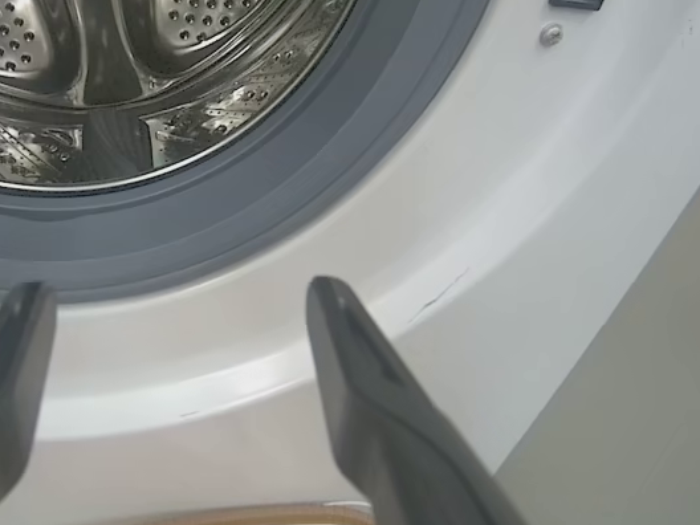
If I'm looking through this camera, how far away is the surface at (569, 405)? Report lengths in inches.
Depth: 29.9 in.

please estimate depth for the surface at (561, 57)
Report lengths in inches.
It's 11.3 in away.

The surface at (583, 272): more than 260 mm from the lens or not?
Yes.

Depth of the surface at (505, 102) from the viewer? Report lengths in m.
Approximately 0.295 m.

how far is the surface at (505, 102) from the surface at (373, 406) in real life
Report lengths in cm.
Straight line: 23.8 cm.

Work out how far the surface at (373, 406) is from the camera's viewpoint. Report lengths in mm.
It's about 82 mm away.

